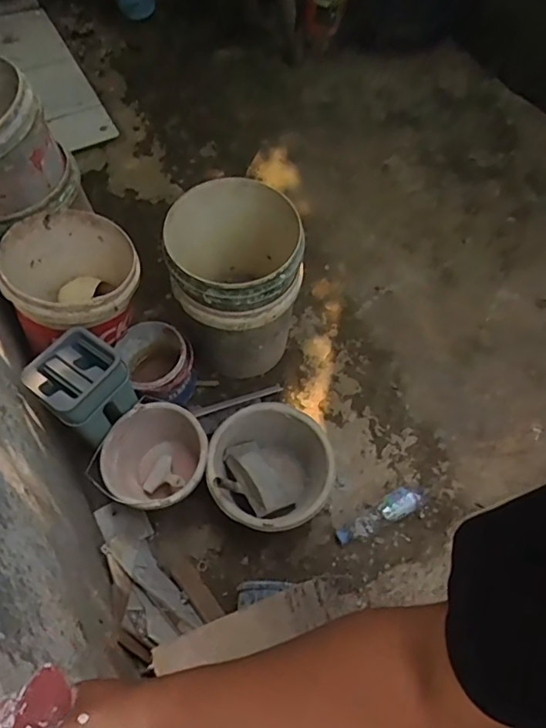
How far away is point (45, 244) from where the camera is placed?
1420mm

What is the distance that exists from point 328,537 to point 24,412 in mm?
792

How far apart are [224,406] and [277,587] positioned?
49.7cm

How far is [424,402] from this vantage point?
1.605m

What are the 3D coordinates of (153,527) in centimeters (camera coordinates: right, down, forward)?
(-30.6, 41.9, 136.3)

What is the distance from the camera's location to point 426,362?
1.717 m

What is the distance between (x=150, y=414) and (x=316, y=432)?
1.460ft

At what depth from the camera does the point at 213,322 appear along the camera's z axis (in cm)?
126.6

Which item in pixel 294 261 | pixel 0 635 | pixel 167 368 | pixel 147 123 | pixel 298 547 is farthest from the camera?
pixel 147 123

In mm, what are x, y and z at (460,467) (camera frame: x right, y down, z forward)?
(523, 290, 1484)

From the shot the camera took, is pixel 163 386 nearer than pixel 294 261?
No

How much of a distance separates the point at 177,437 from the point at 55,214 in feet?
2.180

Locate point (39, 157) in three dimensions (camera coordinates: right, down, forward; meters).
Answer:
(-0.575, -0.508, 1.307)

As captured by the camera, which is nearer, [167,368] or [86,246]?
[86,246]

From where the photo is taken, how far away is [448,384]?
5.449 feet

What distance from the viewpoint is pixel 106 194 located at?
1.997m

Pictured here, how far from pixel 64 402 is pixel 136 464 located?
349 mm

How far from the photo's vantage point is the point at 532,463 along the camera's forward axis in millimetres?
1501

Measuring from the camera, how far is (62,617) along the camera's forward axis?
2.571 ft

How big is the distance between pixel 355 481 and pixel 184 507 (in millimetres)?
463

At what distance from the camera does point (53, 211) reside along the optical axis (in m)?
1.369

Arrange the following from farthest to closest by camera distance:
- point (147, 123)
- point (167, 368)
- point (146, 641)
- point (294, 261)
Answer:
point (147, 123)
point (167, 368)
point (294, 261)
point (146, 641)

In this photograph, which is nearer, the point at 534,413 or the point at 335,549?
the point at 335,549
